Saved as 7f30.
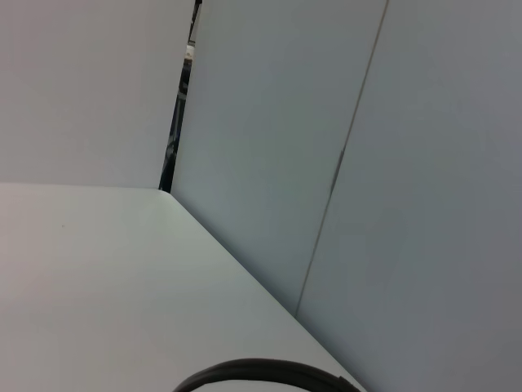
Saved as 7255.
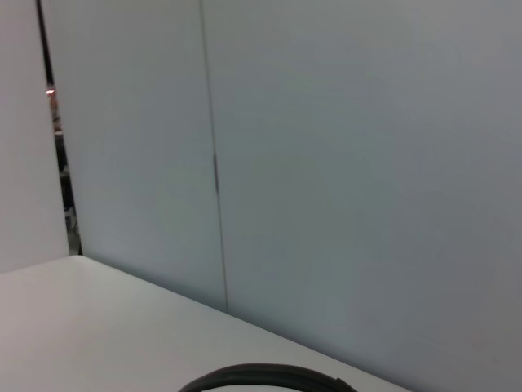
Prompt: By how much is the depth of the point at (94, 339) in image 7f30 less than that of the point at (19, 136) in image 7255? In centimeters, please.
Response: 34.7 cm

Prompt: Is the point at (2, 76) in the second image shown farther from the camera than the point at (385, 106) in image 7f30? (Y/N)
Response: Y

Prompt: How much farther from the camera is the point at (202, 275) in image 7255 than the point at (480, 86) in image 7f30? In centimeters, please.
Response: 27.0 cm

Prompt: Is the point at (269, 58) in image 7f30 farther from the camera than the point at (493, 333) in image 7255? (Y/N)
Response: Y

